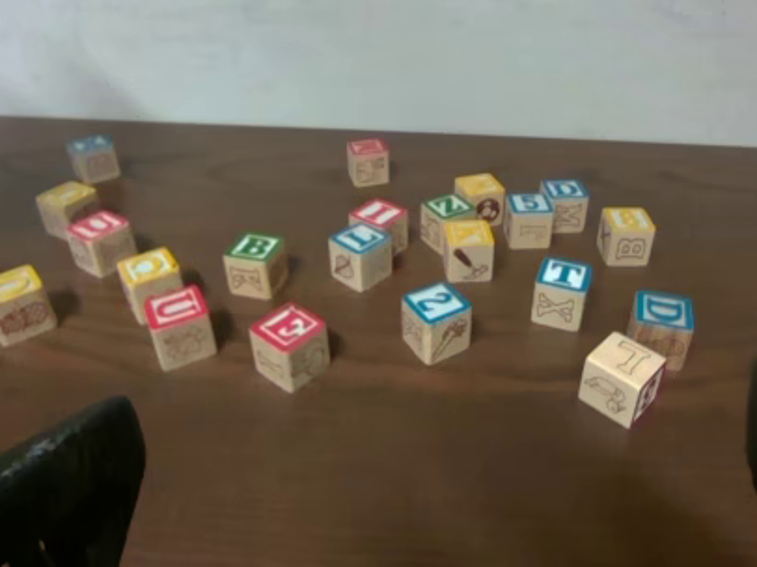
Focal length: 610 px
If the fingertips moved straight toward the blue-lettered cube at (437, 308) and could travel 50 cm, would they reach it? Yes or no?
Yes.
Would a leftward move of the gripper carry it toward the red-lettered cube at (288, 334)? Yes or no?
Yes.
